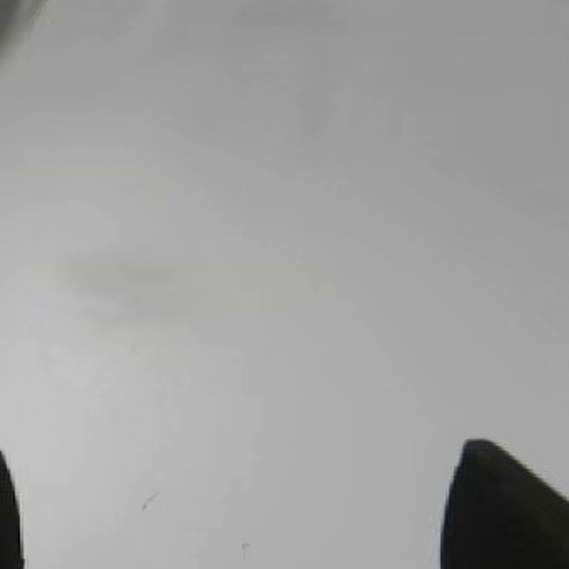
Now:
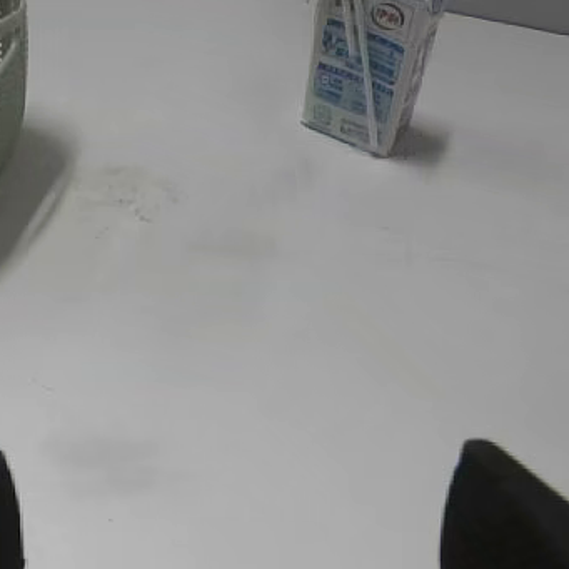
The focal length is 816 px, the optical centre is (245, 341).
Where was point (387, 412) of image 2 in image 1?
[437, 227]
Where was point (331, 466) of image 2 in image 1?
[370, 290]
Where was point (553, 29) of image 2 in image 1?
out of view
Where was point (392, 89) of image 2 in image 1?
out of view
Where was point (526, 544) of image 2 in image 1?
on the gripper
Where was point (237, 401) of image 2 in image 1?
[267, 213]
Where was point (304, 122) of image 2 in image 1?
out of view
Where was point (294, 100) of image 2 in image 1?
out of view
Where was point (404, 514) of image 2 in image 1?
[449, 345]
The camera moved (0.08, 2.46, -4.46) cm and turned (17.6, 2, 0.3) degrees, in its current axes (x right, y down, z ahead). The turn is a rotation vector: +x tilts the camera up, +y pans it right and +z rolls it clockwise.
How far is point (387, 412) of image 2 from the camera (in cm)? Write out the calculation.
In image 1: (437, 227)
Lens distortion: small
Corrected for the turn = (437, 227) rotated by (-17.6, -2, -0.3) degrees = (408, 479)
Disparity in y = 479 - 412 = 67 px
Pixels from centre = 479 - 341 = 138 px
Depth = (focal length × move down - pixels from centre × move ahead) / disparity = (816 × 2.46 - 138 × (-4.46)) / 67 = (2007.36 - (-615.48)) / 67 = 2622.84 / 67 = 39.1 cm
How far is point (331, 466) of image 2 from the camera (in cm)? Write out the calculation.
In image 1: (370, 290)
Lens distortion: small
Corrected for the turn = (370, 290) rotated by (-17.6, -2, -0.3) degrees = (344, 544)
Disparity in y = 544 - 466 = 78 px
Pixels from centre = 544 - 341 = 203 px
Depth = (focal length × move down - pixels from centre × move ahead) / disparity = (816 × 2.46 - 203 × (-4.46)) / 78 = (2007.36 - (-905.38)) / 78 = 2912.74 / 78 = 37.3 cm
